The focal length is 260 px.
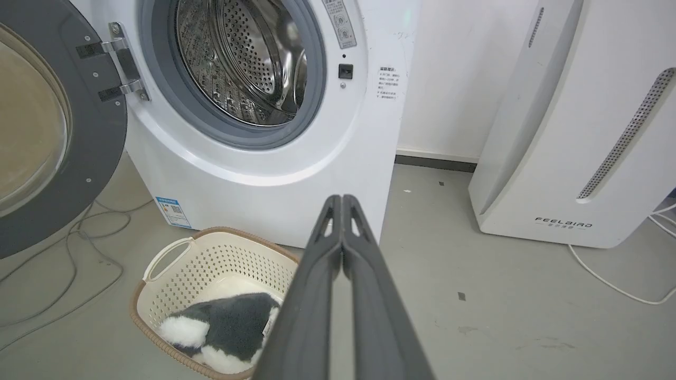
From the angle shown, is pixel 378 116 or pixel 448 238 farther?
pixel 448 238

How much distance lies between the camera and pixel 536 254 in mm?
705

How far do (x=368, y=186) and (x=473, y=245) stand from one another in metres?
0.430

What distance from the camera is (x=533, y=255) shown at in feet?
2.304

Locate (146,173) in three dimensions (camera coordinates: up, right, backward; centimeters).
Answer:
(3.2, -46.3, -62.9)

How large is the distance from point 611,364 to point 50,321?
3.916 feet

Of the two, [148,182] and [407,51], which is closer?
[407,51]

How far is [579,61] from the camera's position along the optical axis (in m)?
0.434

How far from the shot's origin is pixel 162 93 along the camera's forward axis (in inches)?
19.79

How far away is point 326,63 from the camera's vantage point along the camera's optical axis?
16.09 inches

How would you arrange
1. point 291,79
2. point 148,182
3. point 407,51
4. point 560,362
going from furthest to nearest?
point 291,79 → point 148,182 → point 560,362 → point 407,51

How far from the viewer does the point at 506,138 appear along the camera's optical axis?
0.643 metres

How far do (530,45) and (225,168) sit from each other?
0.732 m

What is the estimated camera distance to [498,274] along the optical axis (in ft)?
2.168

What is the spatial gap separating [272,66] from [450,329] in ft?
2.772

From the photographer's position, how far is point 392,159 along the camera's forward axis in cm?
46.5

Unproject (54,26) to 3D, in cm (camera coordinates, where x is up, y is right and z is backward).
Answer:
(23.7, -41.6, -35.7)

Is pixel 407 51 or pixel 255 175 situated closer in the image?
pixel 407 51

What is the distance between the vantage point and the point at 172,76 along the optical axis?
1.649 feet

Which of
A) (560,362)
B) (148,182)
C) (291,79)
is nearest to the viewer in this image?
(560,362)

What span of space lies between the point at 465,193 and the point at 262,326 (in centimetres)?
77.8

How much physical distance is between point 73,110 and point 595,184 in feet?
3.400

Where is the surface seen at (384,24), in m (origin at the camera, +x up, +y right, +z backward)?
(0.215, 0.064, -0.342)
